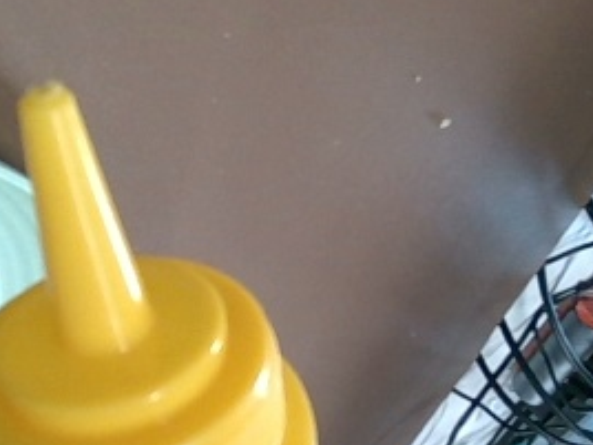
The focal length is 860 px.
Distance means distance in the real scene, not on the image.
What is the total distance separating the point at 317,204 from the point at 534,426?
0.40 m

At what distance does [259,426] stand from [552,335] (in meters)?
0.54

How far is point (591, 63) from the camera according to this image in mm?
391

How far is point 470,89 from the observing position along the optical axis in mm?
357

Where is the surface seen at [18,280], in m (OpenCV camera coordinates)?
(-0.092, 0.019, 0.279)

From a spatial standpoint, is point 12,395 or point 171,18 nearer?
point 12,395

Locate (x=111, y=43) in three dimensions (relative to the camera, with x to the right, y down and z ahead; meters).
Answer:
(-0.052, -0.050, 0.247)

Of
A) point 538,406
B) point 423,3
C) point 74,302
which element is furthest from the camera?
point 538,406

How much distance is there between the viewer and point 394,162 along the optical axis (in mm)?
364

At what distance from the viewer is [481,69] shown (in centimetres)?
35.1

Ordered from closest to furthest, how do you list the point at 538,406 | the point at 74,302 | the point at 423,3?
the point at 74,302 → the point at 423,3 → the point at 538,406

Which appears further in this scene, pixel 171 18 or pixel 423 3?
pixel 423 3

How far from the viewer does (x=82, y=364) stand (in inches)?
4.28

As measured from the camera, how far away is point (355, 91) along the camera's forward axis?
0.32 m

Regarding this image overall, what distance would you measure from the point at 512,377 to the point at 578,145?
0.26 m

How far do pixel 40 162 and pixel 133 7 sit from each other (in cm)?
15.1

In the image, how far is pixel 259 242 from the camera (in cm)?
35.5

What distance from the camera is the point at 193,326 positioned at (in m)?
0.11

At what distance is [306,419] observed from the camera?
127mm

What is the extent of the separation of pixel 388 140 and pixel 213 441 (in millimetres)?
257

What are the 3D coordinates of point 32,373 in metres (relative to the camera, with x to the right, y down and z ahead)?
(-0.034, 0.020, 0.108)

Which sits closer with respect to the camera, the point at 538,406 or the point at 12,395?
the point at 12,395

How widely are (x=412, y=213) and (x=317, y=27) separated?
0.452ft
